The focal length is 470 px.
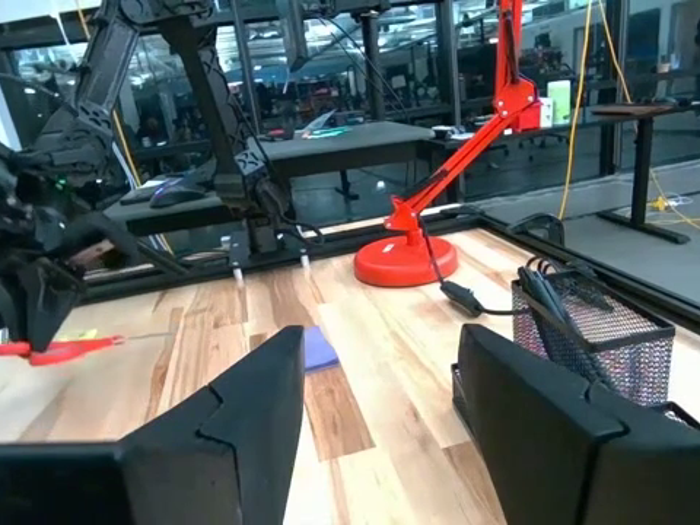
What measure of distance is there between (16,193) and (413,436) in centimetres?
40.3

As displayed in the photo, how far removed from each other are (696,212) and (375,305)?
359.7 cm

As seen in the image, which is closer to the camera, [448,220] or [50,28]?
[448,220]

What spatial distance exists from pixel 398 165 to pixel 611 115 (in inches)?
83.01

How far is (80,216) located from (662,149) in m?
5.481

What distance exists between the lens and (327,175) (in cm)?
462.8

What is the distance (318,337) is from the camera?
0.517 meters

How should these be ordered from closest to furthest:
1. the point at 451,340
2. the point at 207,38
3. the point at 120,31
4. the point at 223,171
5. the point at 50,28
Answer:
the point at 451,340
the point at 120,31
the point at 207,38
the point at 223,171
the point at 50,28

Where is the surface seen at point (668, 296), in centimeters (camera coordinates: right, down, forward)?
(33.2, 3.6, 49.1)

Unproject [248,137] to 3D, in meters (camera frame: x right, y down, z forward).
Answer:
(-0.153, -0.187, 0.708)

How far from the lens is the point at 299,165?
1053 mm

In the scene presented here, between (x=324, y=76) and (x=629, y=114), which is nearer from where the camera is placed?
(x=629, y=114)

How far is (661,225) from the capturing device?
311.6 centimetres

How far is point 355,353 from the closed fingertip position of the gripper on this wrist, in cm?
38.3

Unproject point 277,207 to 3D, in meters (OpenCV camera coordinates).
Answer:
(-0.113, -0.085, 0.736)

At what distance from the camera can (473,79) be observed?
3530 mm

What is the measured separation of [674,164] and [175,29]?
17.395 feet

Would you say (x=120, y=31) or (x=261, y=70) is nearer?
(x=120, y=31)

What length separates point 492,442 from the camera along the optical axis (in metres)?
0.088

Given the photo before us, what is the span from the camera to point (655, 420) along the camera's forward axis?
0.206 feet

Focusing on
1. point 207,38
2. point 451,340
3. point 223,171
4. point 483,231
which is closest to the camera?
point 451,340

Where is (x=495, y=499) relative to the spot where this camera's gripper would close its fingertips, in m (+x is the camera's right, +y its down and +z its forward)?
(0.082, 0.131, 0.188)

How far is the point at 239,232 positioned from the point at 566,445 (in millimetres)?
850

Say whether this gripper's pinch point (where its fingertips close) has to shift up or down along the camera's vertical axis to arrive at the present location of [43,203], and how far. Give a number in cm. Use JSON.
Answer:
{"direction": "up", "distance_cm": 7.4}

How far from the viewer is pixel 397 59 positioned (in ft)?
11.524

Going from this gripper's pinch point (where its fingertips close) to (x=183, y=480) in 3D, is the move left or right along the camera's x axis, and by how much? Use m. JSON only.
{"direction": "left", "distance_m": 0.025}

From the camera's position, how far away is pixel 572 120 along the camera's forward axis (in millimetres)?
2518
